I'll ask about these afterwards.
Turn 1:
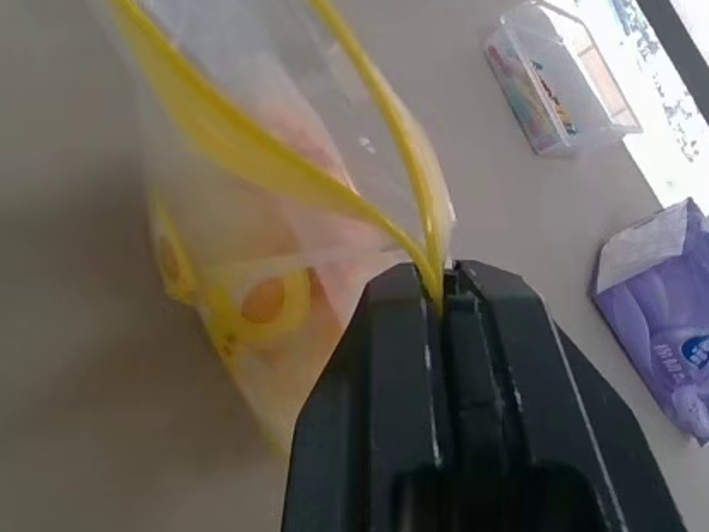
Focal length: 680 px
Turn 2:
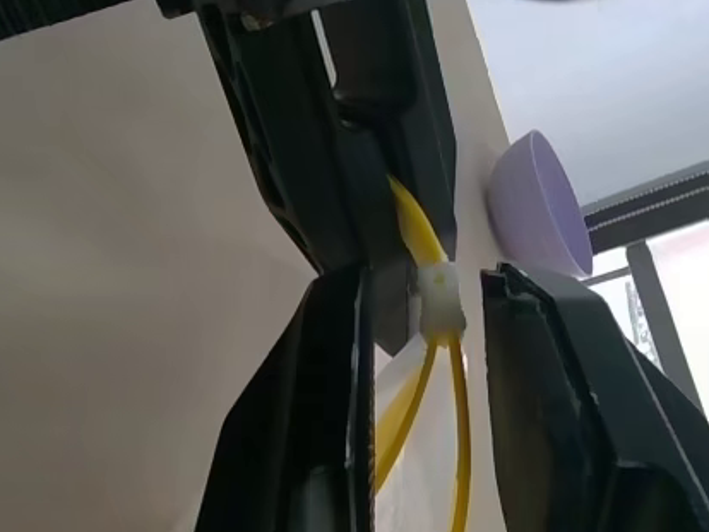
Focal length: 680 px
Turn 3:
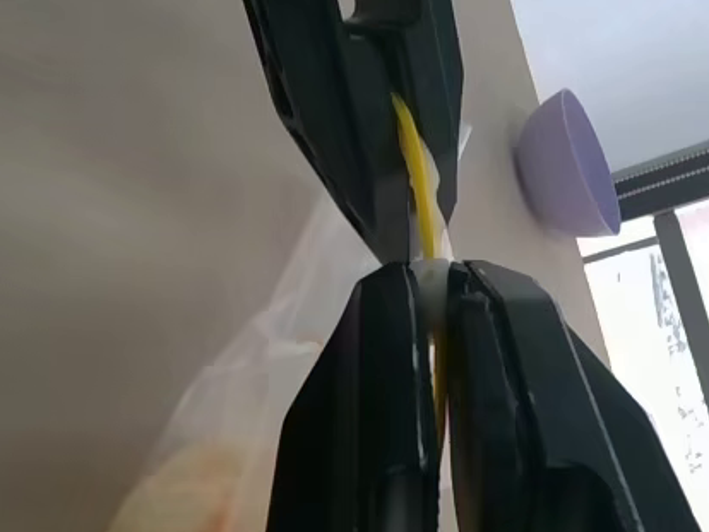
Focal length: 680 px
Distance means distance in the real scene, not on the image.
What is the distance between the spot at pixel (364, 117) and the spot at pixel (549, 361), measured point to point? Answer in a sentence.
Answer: The direct distance between the spot at pixel (364, 117) and the spot at pixel (549, 361) works out to 72 millimeters.
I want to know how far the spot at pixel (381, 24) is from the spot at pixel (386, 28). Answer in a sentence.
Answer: The spot at pixel (386, 28) lies at a distance from the spot at pixel (381, 24) of about 4 millimeters.
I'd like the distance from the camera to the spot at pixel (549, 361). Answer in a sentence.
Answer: The depth of the spot at pixel (549, 361) is 69 millimeters.
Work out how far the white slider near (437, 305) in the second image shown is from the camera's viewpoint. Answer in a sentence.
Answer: The range from the camera to the white slider near (437, 305) in the second image shown is 105 millimeters.
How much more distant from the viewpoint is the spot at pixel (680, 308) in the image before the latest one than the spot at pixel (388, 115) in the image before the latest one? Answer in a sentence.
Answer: Along the optical axis, the spot at pixel (680, 308) in the image before the latest one is offset behind the spot at pixel (388, 115) in the image before the latest one by 738 millimeters.
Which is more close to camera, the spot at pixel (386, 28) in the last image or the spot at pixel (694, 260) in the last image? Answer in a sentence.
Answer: When the spot at pixel (386, 28) in the last image and the spot at pixel (694, 260) in the last image are compared by distance to the camera, the closer is the spot at pixel (386, 28) in the last image.
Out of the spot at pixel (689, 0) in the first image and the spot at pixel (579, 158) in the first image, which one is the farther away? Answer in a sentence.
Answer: As for the spot at pixel (689, 0) in the first image and the spot at pixel (579, 158) in the first image, the farther away is the spot at pixel (689, 0) in the first image.
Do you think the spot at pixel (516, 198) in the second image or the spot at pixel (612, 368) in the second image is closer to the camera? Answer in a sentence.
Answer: Checking the spot at pixel (516, 198) in the second image against the spot at pixel (612, 368) in the second image, the one with less depth is the spot at pixel (612, 368) in the second image.
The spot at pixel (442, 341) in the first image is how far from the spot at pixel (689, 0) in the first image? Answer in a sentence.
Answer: The spot at pixel (442, 341) in the first image lies at a distance from the spot at pixel (689, 0) in the first image of about 847 millimeters.
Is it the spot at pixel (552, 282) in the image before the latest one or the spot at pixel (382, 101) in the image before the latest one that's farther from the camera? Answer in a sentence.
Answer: Comparing the spot at pixel (552, 282) in the image before the latest one with the spot at pixel (382, 101) in the image before the latest one, the object at greater depth is the spot at pixel (382, 101) in the image before the latest one.
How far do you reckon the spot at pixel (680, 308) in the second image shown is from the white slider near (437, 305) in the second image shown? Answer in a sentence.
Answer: A straight line from the spot at pixel (680, 308) in the second image shown to the white slider near (437, 305) in the second image shown would be 848 millimeters long.
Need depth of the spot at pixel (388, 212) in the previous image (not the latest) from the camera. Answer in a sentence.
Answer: The picture puts the spot at pixel (388, 212) in the previous image (not the latest) at a depth of 114 millimeters.
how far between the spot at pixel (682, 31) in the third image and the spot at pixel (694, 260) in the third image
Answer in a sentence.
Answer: The straight-line distance between the spot at pixel (682, 31) in the third image and the spot at pixel (694, 260) in the third image is 287 millimeters.
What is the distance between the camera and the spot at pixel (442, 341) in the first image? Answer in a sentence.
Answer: The depth at the spot at pixel (442, 341) in the first image is 76 millimeters.
